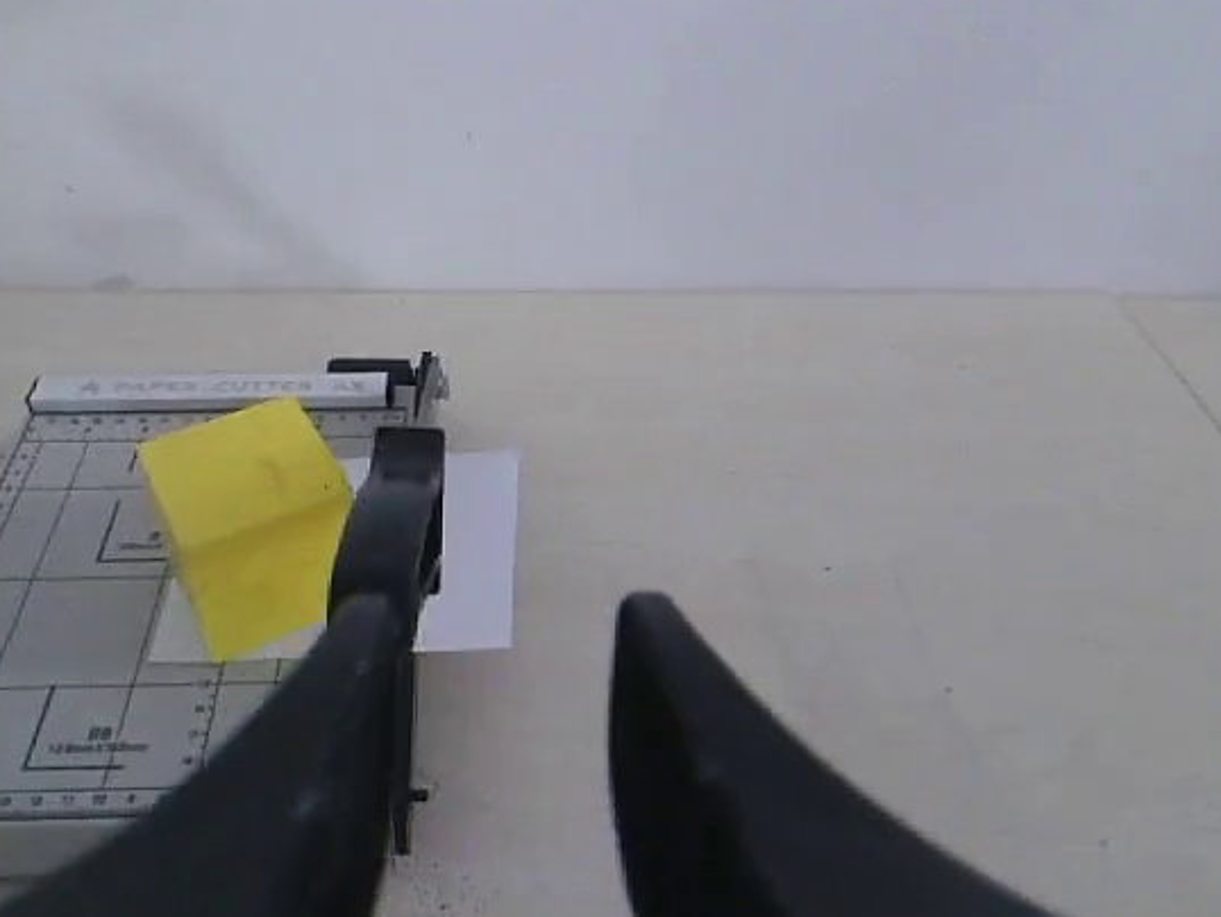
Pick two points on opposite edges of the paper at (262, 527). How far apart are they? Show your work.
Actual size ≈ 8.2 cm
Edges: (226, 417), (297, 630)
Size in pixels = √((297 - 226)² + (630 - 417)²) = 225 px
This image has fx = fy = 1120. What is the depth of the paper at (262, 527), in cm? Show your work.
Distance = focal length × actual size / size in pixels = 1120 × 8.2 / 225 = 40.8 cm
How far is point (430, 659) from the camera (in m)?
0.448
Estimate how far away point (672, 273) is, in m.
0.650
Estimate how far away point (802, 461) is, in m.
0.540
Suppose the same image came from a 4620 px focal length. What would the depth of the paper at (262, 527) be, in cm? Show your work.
Distance = focal length × actual size / size in pixels = 4620 × 8.2 / 225 = 168.4 cm
